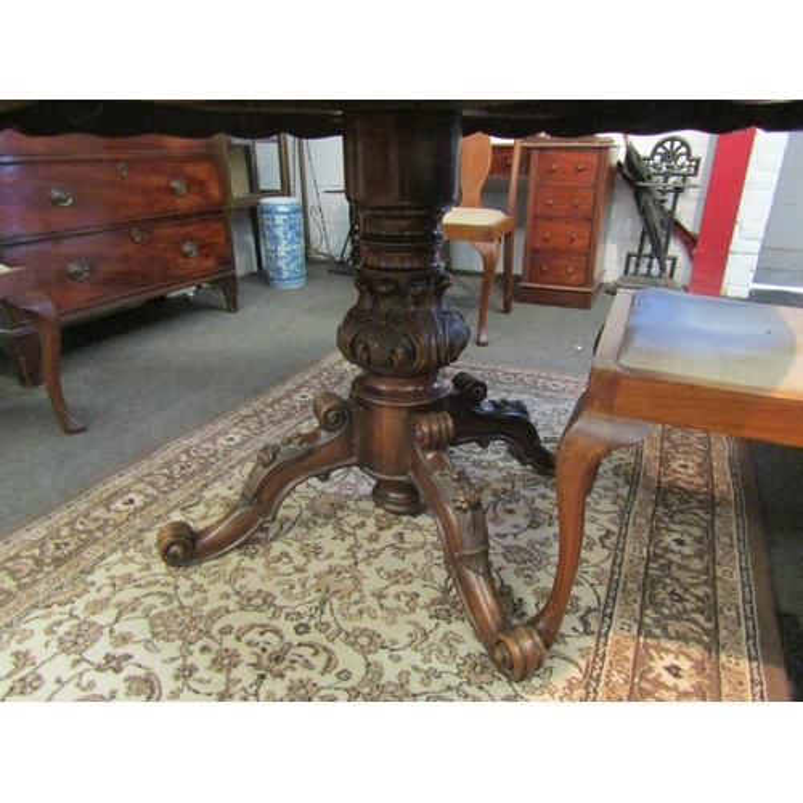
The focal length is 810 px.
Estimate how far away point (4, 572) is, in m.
1.41
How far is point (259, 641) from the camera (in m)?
1.28
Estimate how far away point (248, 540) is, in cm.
145.5
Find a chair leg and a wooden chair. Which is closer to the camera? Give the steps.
Chair leg: at (574, 497), depth ≈ 115.6 cm
Wooden chair: at (485, 220), depth ≈ 243.4 cm
Depths: 115.6 < 243.4
Closer: chair leg
